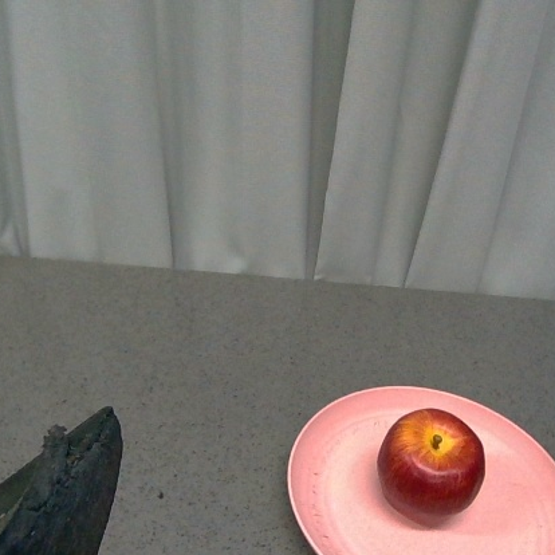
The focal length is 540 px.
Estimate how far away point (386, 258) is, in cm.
73.1
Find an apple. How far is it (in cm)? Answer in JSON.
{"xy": [432, 455], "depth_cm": 38.5}
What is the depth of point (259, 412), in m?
0.521
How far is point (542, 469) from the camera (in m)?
0.446
